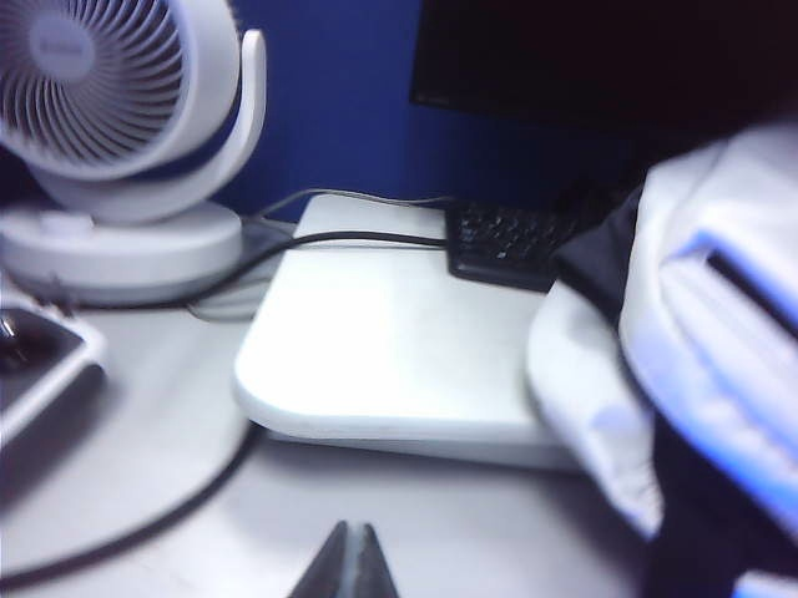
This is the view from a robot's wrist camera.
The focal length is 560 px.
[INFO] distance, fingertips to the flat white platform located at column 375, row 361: 272 millimeters
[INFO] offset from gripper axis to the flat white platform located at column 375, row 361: 15 millimeters to the left and 133 millimeters down
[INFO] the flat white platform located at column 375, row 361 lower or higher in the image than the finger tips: higher
